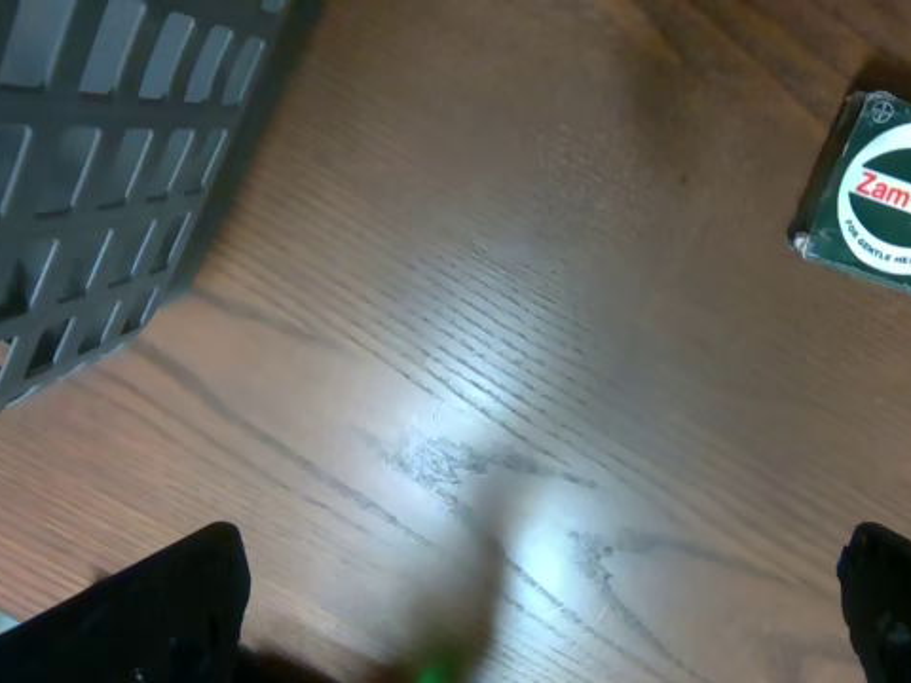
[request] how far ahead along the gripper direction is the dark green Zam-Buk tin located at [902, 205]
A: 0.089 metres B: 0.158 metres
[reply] B
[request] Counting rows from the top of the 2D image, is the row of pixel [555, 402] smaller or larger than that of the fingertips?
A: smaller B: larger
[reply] A
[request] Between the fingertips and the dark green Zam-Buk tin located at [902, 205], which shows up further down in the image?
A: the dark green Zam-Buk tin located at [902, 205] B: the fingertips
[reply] B
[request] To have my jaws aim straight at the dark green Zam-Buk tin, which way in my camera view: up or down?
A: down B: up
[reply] B
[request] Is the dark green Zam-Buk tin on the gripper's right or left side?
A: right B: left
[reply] A
